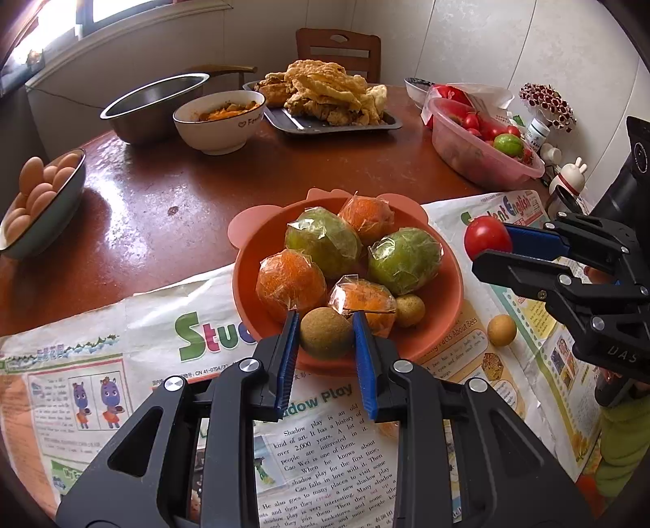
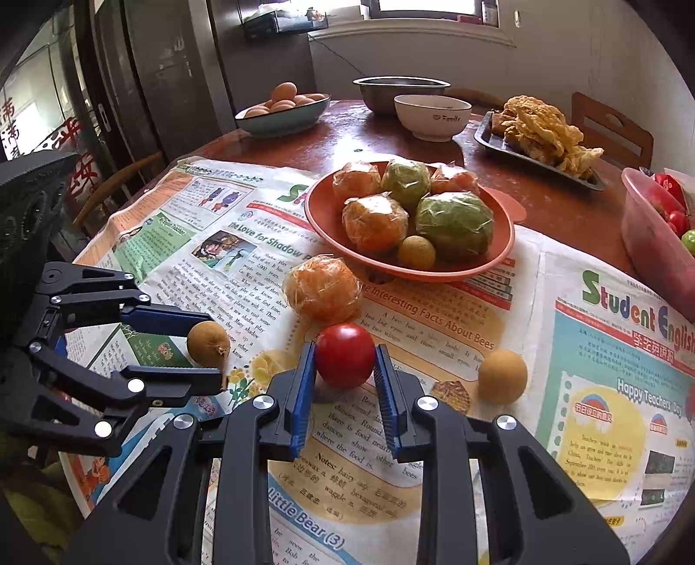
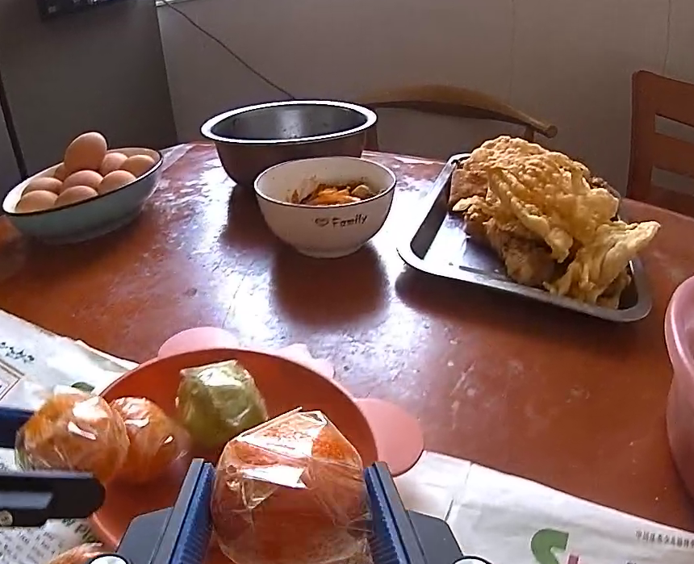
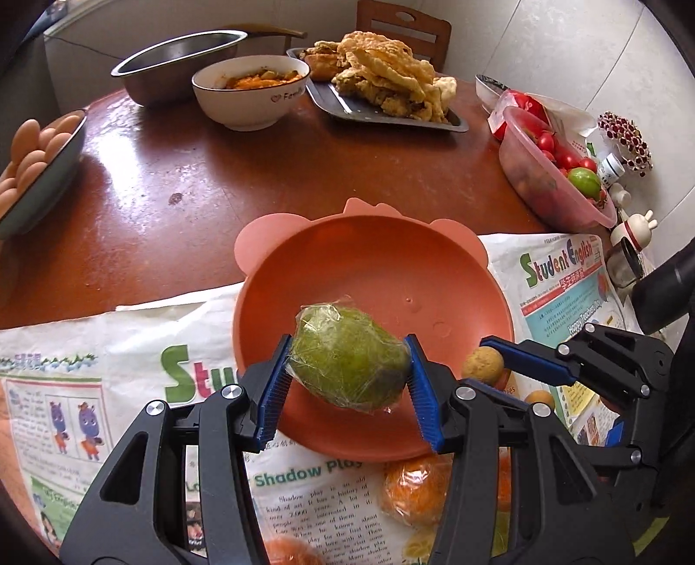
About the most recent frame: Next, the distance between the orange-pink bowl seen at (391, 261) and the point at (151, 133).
I'd say 283 millimeters.
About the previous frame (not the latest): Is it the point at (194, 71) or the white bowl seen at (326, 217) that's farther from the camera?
The point at (194, 71), I'd say.
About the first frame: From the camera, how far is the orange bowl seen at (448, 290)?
Roughly 163 millimeters from the viewpoint.
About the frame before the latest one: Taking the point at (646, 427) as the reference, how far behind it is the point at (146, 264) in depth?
The point at (146, 264) sits 156 millimeters further back.
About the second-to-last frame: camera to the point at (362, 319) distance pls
The depth is 337 millimeters.
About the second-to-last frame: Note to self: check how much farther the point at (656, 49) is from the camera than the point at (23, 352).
618 millimeters behind.
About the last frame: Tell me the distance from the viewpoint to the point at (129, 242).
Depth: 145 millimeters.
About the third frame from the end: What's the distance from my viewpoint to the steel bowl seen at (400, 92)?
Depth: 349 millimeters.
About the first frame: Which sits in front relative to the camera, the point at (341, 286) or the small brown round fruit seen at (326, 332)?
The small brown round fruit seen at (326, 332) is in front.
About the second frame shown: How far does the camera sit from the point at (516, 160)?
I'd say 267 millimeters.
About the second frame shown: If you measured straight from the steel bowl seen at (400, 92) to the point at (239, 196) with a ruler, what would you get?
approx 316 millimeters
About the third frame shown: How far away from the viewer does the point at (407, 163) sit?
605 millimeters from the camera.
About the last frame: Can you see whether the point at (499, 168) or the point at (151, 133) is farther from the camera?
The point at (499, 168) is more distant.
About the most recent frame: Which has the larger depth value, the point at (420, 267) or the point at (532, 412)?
That would be the point at (420, 267).
